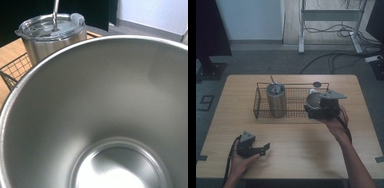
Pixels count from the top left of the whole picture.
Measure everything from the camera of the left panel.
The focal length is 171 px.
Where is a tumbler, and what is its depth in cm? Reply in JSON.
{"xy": [51, 37], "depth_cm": 20.2}
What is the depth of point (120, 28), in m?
2.05
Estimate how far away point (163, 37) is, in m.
1.87
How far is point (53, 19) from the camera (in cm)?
22.3
